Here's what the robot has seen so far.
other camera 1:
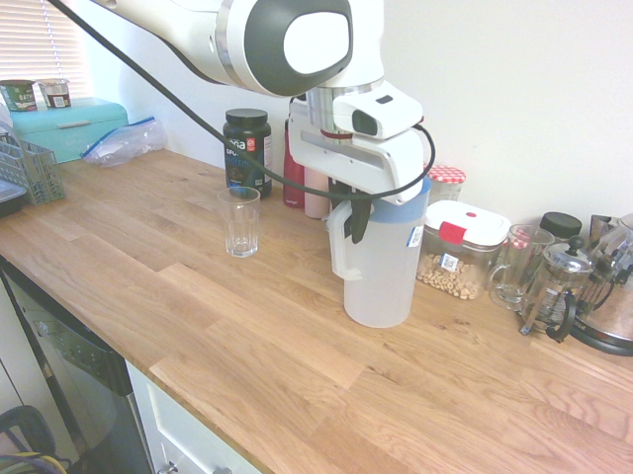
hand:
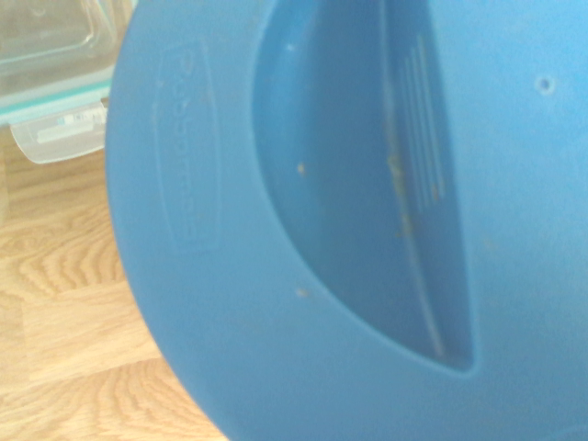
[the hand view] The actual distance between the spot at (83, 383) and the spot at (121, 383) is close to 2.2 centimeters.
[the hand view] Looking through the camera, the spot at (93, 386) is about 31.9 centimeters away.
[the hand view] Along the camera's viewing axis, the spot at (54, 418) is 31.5 centimeters out.
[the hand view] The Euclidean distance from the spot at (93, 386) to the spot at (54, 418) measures 2.6 centimeters.
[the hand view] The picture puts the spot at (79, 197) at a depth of 34.6 centimeters.
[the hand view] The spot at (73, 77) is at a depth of 30.4 centimeters.
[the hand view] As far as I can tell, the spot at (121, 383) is 32.0 centimeters from the camera.
